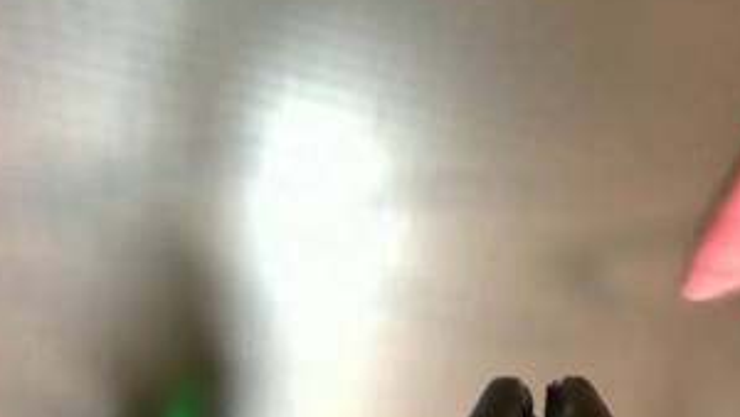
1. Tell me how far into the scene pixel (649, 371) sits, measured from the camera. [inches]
15.7 in
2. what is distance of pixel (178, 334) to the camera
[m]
0.349 m
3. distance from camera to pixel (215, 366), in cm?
36.3 cm
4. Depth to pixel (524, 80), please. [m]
0.283 m
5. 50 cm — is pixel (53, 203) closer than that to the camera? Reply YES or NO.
YES
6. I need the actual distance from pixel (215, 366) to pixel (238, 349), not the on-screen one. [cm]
1.3 cm
